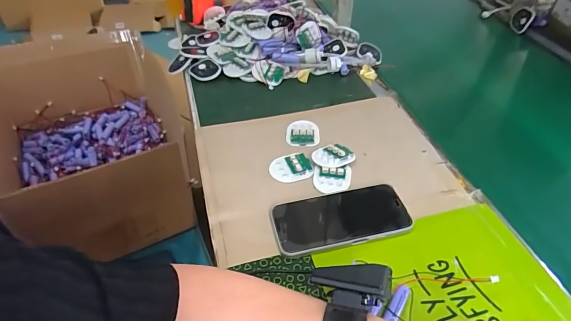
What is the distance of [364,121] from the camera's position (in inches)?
23.46

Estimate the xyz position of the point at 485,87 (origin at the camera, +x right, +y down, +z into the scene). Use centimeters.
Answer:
(55.4, -20.3, 101.7)

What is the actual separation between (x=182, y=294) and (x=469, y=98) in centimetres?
101.9

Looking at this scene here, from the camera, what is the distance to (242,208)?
46.8cm

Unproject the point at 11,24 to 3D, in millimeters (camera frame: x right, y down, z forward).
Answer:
(-1680, -835, 2325)

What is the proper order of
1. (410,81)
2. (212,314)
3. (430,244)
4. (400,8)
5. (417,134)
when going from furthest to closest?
(410,81)
(400,8)
(417,134)
(430,244)
(212,314)

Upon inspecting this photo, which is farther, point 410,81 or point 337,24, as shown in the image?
point 410,81

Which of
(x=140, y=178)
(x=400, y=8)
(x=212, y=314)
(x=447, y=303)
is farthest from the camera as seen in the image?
(x=400, y=8)

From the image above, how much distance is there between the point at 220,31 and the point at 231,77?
147mm

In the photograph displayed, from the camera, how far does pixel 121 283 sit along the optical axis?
301mm

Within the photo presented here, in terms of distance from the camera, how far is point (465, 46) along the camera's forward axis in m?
1.03

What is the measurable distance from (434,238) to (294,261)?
0.17m

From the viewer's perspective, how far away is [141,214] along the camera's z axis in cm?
67.5

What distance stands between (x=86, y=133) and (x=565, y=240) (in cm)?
112.7

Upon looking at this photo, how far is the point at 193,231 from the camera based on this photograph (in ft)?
2.55

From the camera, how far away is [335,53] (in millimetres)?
699

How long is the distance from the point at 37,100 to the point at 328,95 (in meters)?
0.63

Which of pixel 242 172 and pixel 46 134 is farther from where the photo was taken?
pixel 46 134

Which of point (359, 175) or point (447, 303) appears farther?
point (359, 175)

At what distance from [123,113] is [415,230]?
2.363 ft

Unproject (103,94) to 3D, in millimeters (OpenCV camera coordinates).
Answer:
(-422, -152, 873)

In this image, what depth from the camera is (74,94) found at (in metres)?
0.84

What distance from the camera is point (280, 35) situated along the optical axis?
73.6 centimetres
